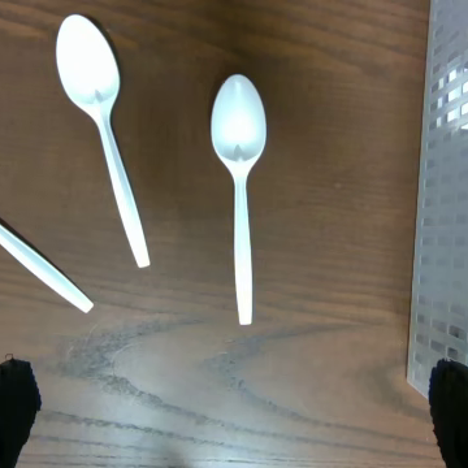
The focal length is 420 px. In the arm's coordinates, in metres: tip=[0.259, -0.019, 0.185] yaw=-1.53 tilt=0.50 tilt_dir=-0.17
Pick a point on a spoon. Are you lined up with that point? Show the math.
Spoon: at (238, 118)
Going straight down, the gripper lands at: (192, 293)
Gap right in the picture ≈ 0.029 m
Gap up in the picture ≈ 0.119 m
Picture right, in the arm's axes = (cos(yaw), sin(yaw)) = (cos(-1.53), sin(-1.53)) = (0.041, -0.999)
Picture up, in the arm's axes = (-sin(yaw), cos(yaw)) = (0.999, 0.041)
Move = gap right * picture right + gap up * picture up = 0.029 * (0.041, -0.999) + 0.119 * (0.999, 0.041) = (0.120, -0.024) m
Target = tip + move = (0.259, -0.019) + (0.120, -0.024) = (0.379, -0.043) m
Length of the move = sqrt(0.120^2 + (-0.024)^2) = 0.122 m
Lined up (within 0.02 m)? 0.122 >= 0.02, so no
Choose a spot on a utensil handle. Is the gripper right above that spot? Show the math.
Utensil handle: at (44, 271)
Going straight down, the gripper lands at: (192, 293)
Gap right in the picture ≈ -0.098 m
Gap up in the picture ≈ 0.015 m
Picture right, in the arm's axes = (cos(yaw), sin(yaw)) = (cos(-1.53), sin(-1.53)) = (0.041, -0.999)
Picture up, in the arm's axes = (-sin(yaw), cos(yaw)) = (0.999, 0.041)
Move = gap right * picture right + gap up * picture up = -0.098 * (0.041, -0.999) + 0.015 * (0.999, 0.041) = (0.011, 0.099) m
Target = tip + move = (0.259, -0.019) + (0.011, 0.099) = (0.270, 0.080) m
Length of the move = sqrt(0.011^2 + 0.099^2) = 0.100 m
Lined up (within 0.02 m)? 0.100 >= 0.02, so no
